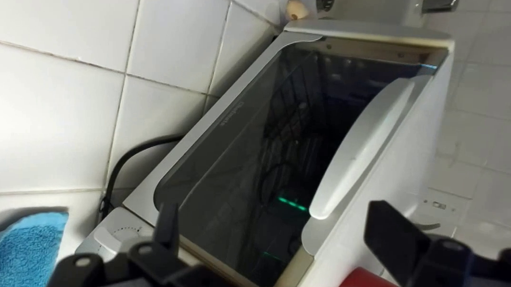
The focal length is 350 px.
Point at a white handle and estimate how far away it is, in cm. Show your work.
Pixel: (365, 138)
Opposite edges: (344, 137), (374, 156)
Size in pixels = √((374 - 344)² + (156 - 137)²) = 36 px
Actual size ≈ 2.5 cm
Depth = focal length × actual size / size in pixels = 350 × 2.5 / 36 = 24.3 cm
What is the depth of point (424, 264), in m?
0.098
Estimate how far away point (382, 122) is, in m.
0.255
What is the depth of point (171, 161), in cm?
34.7
